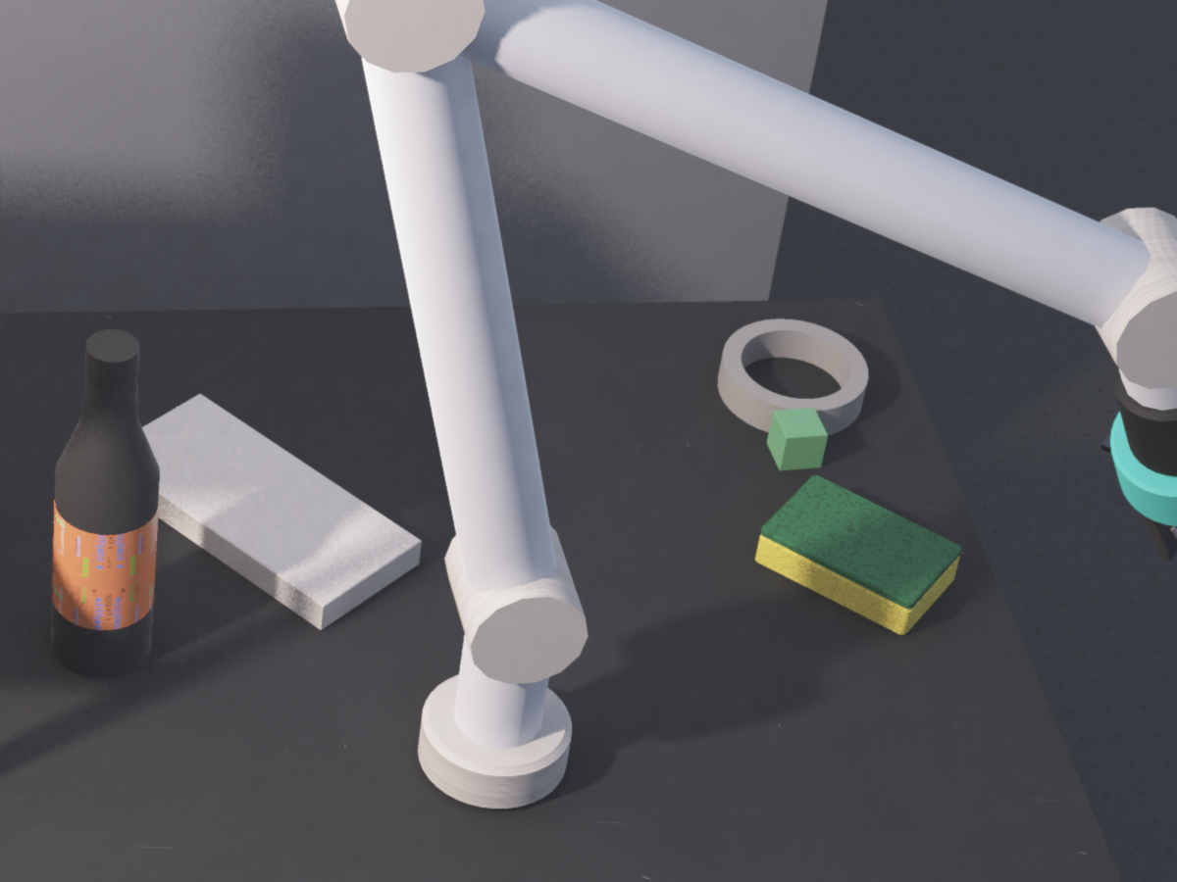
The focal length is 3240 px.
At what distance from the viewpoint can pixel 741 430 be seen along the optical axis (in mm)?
2201

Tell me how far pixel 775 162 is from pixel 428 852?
485 mm

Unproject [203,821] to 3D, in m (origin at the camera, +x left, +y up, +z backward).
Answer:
(0.221, -0.219, -1.862)

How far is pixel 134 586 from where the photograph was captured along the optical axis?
190.4 cm

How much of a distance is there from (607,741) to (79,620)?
1.062 feet

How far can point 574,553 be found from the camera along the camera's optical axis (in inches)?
81.98

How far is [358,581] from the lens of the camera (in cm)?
200.5

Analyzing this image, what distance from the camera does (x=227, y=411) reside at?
2149 millimetres

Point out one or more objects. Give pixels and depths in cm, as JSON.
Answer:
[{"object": "box", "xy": [273, 514], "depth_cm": 204.3}]

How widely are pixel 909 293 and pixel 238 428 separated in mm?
1408

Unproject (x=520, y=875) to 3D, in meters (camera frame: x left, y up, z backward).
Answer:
(0.039, -0.250, -1.860)

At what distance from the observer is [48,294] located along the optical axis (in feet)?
8.290

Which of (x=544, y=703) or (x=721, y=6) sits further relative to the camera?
(x=721, y=6)

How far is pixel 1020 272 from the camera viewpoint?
169.1 centimetres

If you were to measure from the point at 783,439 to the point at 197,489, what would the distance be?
1.294 feet

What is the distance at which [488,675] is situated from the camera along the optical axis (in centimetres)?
183.1

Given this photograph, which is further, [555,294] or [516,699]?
[555,294]

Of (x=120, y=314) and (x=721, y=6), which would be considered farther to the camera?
(x=721, y=6)
